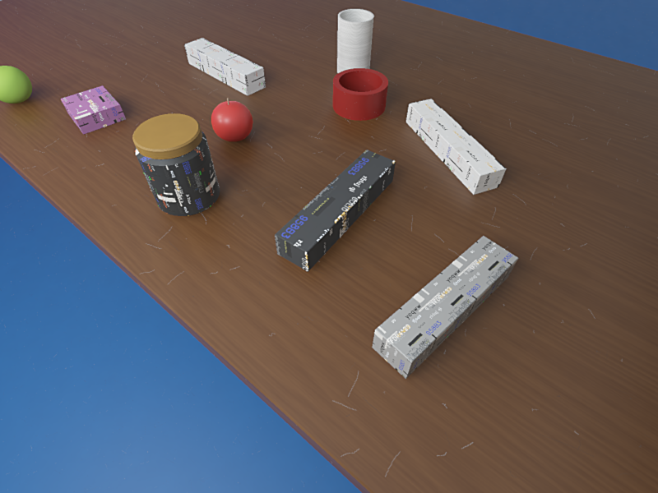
What's the 3D distance the spot at pixel (x=201, y=64) to the box seen at (x=442, y=306) (metres)?
Answer:
0.702 m
What's the 3D distance the spot at pixel (x=486, y=293) to the mug seen at (x=354, y=39) (metres)?
Answer:
0.549 m
What's the 3D distance the spot at pixel (x=132, y=363) to the spot at pixel (x=138, y=331) (metres)?
Answer:
0.115 m
What's the 3D distance the spot at pixel (x=273, y=112) to the spot at pixel (x=164, y=130) (metres)?
Answer:
0.270 m
What's the depth to the mug seen at (x=354, y=39) (metres)?
Answer:
0.758 m
checking depth order, the spot at pixel (x=466, y=64) or the spot at pixel (x=486, y=293) nearer the camera?
Answer:
the spot at pixel (x=486, y=293)
Range to the box seen at (x=442, y=306) (metres)?
Answer:
0.421 m
